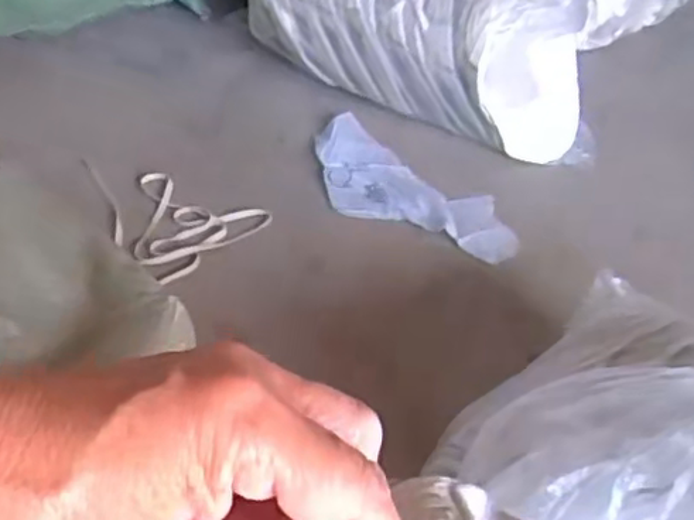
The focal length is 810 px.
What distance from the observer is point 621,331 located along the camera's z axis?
0.660m

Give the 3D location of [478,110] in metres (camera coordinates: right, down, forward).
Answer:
(0.155, -0.175, 0.954)

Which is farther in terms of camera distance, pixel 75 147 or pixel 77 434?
pixel 75 147

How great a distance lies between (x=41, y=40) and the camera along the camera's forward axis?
44.16 inches

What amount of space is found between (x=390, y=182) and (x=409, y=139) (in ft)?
0.388

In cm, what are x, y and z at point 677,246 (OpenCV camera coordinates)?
(36.8, -1.5, 90.1)

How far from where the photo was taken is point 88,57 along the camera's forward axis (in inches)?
44.38

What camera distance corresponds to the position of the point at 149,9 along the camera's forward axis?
1.174 meters

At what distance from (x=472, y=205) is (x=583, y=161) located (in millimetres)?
161

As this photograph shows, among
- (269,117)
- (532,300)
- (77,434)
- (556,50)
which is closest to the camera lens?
(77,434)

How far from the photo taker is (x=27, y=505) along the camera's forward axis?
0.179 metres

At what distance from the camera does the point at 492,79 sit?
0.923 m

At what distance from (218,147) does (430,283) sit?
33.9cm

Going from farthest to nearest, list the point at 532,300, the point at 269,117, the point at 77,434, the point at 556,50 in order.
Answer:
1. the point at 269,117
2. the point at 556,50
3. the point at 532,300
4. the point at 77,434

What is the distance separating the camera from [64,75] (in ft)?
3.618

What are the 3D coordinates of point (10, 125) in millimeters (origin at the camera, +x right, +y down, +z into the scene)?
(-422, -169, 1018)

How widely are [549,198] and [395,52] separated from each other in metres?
0.256

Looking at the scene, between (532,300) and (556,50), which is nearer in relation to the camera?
(532,300)

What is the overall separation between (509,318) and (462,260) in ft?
0.279

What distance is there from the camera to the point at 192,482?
0.190 m

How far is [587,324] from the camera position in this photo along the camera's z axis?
2.266 feet

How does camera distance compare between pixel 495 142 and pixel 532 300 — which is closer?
pixel 532 300

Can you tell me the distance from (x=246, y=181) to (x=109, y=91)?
0.868 feet
